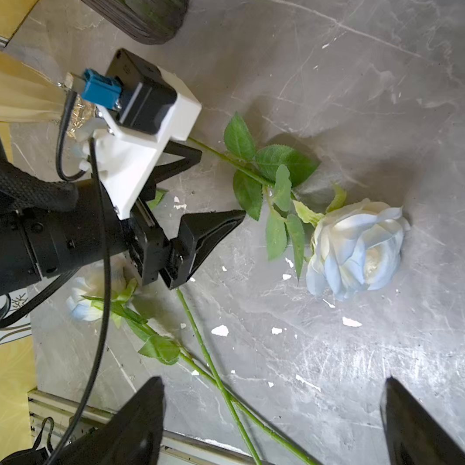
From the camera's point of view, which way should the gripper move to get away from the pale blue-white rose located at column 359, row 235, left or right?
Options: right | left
left
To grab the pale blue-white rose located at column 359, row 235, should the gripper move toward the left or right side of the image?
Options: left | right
right
